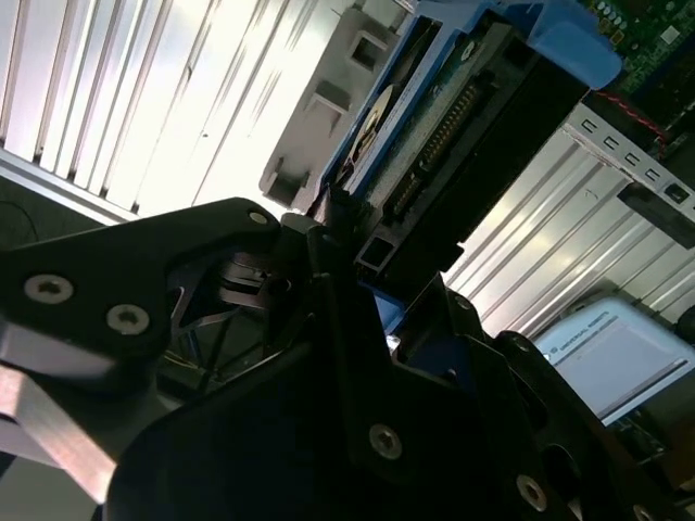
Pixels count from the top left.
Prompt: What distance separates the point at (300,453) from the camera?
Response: 2.6 inches.

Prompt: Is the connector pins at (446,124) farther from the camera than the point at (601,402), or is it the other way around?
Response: The point at (601,402).

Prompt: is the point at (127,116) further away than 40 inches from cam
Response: No.

